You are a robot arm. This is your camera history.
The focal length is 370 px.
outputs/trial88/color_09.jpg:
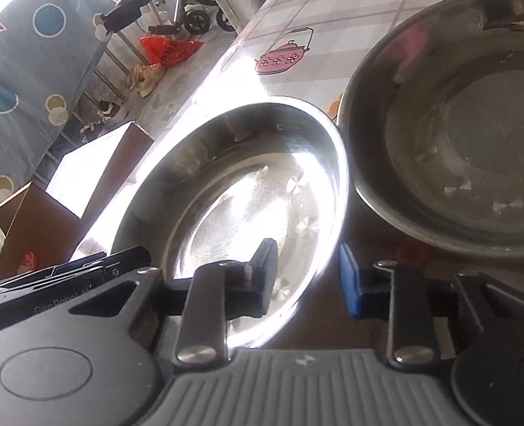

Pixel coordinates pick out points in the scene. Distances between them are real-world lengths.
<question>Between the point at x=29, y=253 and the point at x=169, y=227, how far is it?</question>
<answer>About 42.9 cm</answer>
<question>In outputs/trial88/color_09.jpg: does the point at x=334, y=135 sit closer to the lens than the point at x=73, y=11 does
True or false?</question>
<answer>True</answer>
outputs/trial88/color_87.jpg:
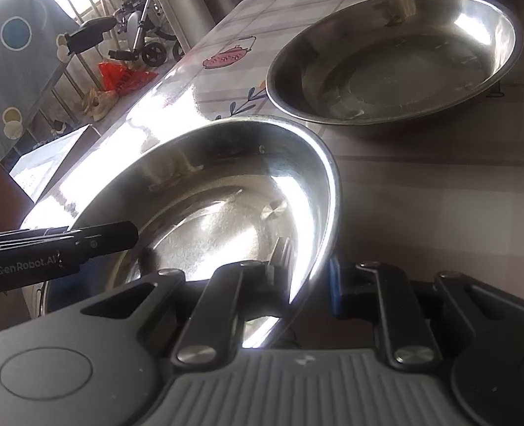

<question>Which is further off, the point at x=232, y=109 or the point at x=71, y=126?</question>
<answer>The point at x=71, y=126</answer>
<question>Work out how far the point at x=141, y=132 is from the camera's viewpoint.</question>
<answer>About 39.3 cm</answer>
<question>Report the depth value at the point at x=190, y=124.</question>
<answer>About 35.2 cm</answer>
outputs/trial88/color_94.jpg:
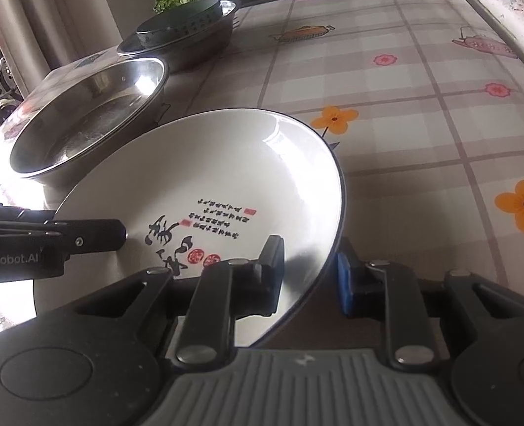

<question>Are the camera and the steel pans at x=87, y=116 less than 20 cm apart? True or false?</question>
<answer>False</answer>
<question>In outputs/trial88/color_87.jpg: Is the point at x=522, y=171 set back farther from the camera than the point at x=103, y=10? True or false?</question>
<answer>False</answer>
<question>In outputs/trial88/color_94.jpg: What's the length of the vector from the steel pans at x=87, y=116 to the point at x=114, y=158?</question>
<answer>About 21.0 cm</answer>
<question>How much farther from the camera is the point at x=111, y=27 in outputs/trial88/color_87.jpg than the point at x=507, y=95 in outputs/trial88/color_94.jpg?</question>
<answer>159.5 cm</answer>
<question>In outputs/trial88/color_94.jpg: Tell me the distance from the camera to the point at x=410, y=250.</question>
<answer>About 16.8 cm</answer>
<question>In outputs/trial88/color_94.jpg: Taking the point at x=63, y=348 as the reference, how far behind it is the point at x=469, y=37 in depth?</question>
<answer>About 23.3 cm</answer>
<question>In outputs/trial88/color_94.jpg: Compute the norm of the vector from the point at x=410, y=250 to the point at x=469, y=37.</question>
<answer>About 26.1 cm</answer>
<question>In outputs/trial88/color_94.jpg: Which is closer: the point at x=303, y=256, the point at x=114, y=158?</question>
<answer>The point at x=303, y=256</answer>
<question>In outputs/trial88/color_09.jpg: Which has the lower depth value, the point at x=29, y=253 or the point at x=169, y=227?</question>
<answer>The point at x=169, y=227</answer>
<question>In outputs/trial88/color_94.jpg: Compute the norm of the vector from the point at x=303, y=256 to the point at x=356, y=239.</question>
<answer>About 4.5 cm</answer>
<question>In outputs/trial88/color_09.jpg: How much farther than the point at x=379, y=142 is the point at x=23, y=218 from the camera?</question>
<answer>About 32.4 cm</answer>
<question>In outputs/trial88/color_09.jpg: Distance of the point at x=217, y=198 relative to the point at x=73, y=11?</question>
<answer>About 231.4 cm</answer>
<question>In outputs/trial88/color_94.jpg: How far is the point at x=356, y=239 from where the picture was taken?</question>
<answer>About 18.2 cm</answer>
